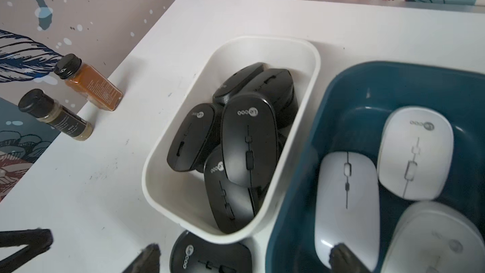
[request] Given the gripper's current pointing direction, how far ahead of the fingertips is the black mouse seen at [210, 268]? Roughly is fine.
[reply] About 3 in
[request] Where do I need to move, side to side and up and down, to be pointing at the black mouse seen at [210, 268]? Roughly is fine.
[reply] Left 1 in, down 5 in
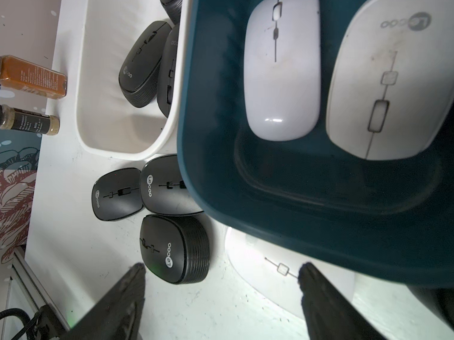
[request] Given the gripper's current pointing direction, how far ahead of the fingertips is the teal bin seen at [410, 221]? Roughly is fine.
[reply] About 1 in
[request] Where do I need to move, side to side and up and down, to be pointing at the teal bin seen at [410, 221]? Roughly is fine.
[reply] Right 4 in, up 0 in
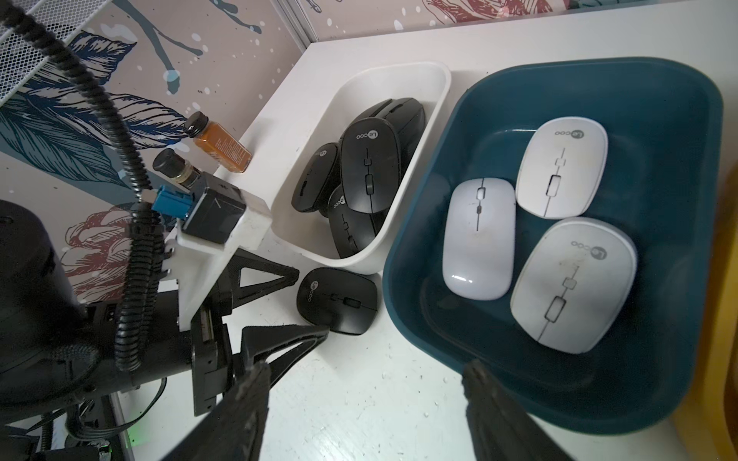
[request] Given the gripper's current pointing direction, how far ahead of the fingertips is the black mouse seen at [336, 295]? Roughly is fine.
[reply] About 6 in
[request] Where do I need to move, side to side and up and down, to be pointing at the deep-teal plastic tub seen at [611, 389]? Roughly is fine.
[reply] Right 6 in, down 2 in
